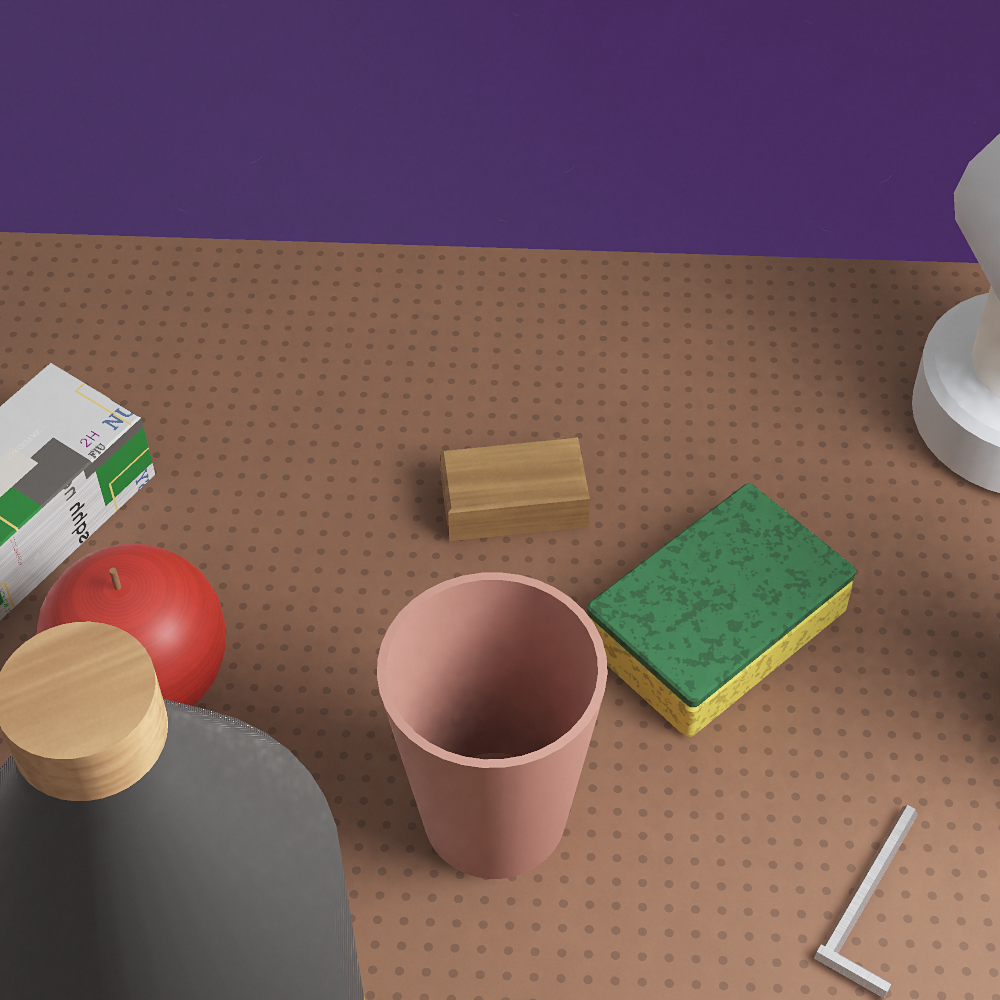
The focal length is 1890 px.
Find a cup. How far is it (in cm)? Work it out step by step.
Location: (492, 702)
Edges: (380, 691), (586, 751)
Size in the image = sqrt((586 - 380)^2 + (751 - 691)^2) = 215 px
Physical size: about 6.9 cm
Distance = focal length * physical size / size in the image = 1890 * 6.9 / 215 = 60.7 cm
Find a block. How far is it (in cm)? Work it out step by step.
Location: (514, 489)
Edges: (443, 496), (586, 481)
Size in the image = sqrt((586 - 443)^2 + (496 - 481)^2) = 144 px
Physical size: about 5.7 cm
Distance = focal length * physical size / size in the image = 1890 * 5.7 / 144 = 74.8 cm
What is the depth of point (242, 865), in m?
0.38
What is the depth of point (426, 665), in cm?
64.0
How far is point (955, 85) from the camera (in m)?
2.30
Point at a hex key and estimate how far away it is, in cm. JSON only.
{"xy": [859, 904], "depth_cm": 65.4}
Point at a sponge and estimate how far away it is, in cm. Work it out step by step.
Location: (720, 608)
Edges: (626, 681), (809, 530)
Size in the image = sqrt((809 - 626)^2 + (681 - 530)^2) = 237 px
Physical size: about 9.2 cm
Distance = focal length * physical size / size in the image = 1890 * 9.2 / 237 = 73.4 cm
